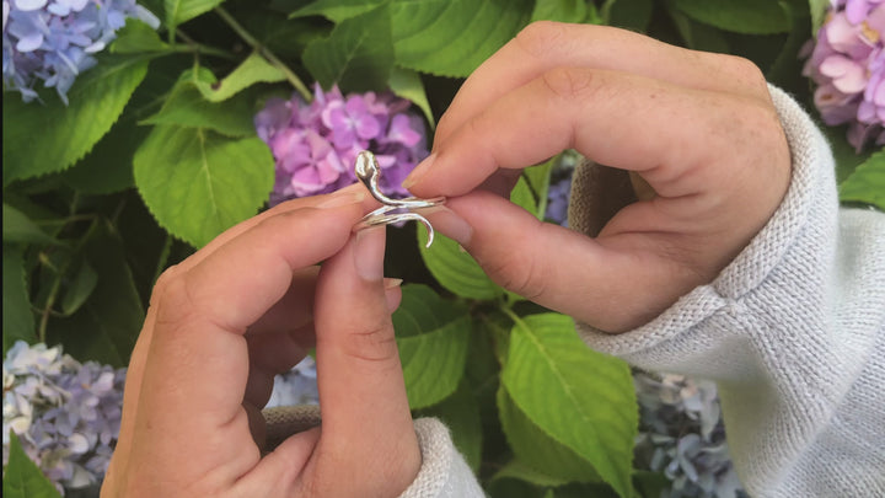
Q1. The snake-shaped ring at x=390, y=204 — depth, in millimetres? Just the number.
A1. 251

